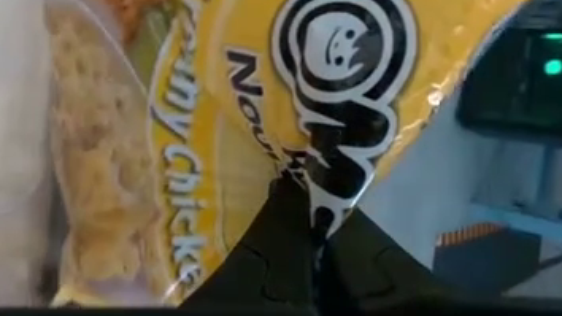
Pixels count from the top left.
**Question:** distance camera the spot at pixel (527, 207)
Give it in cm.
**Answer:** The spot at pixel (527, 207) sits about 244.1 cm away.

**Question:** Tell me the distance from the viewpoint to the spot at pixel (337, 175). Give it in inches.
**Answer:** Maybe 3.4 in.

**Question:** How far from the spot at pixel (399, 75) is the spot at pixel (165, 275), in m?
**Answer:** About 0.073 m apart.

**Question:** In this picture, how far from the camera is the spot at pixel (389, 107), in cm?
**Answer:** I'd say 8.1 cm.

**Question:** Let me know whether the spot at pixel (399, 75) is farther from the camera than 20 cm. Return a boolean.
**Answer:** false

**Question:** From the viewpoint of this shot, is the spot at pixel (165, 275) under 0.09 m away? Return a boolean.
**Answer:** false

